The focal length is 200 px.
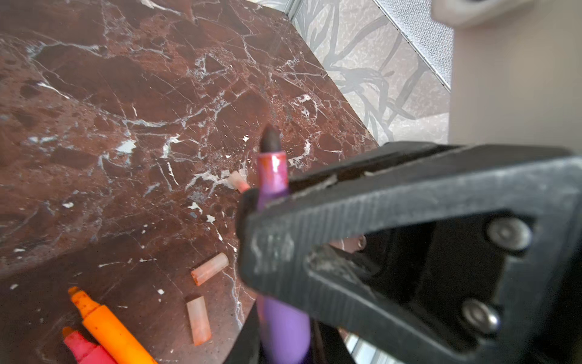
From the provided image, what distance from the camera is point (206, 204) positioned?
0.846 ft

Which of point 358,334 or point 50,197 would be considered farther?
point 50,197

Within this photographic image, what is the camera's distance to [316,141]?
0.442 metres

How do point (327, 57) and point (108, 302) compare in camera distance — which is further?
point (327, 57)

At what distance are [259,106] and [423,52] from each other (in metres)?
0.399

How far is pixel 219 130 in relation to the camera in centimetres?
32.0

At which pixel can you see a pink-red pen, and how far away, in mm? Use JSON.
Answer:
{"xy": [85, 346], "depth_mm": 152}

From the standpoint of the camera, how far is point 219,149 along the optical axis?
0.304 metres

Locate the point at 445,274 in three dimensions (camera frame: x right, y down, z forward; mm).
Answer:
(46, 26, 60)

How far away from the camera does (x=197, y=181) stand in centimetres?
26.5

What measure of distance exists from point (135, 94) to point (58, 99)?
73 mm

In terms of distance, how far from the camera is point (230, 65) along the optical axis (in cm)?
40.6

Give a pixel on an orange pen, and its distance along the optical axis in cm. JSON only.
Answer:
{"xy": [107, 328], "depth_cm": 16.0}

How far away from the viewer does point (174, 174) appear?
9.99 inches

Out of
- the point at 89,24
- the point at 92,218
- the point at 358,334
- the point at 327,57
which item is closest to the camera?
the point at 358,334

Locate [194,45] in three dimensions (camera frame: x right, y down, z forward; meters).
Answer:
(-0.176, -0.233, 0.378)

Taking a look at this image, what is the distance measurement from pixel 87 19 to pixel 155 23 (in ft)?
0.307

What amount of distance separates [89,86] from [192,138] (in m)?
0.124

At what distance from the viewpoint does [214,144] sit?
303 millimetres

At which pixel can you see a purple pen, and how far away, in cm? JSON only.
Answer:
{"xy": [273, 176], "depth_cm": 5.2}
